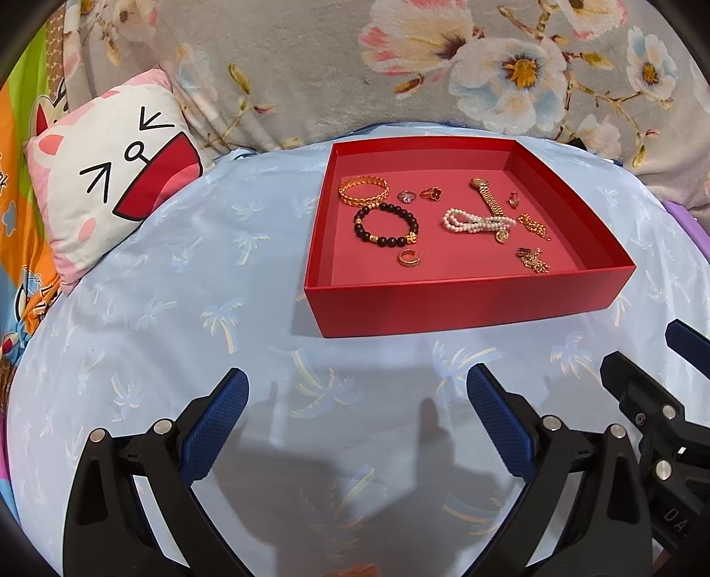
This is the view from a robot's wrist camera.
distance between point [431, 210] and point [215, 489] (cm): 29.0
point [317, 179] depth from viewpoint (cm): 33.4
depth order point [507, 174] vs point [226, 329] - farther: point [507, 174]
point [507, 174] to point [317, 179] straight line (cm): 25.6
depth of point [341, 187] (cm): 29.7
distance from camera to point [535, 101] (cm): 31.0
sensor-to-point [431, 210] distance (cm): 26.0
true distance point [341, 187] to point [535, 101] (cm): 38.8
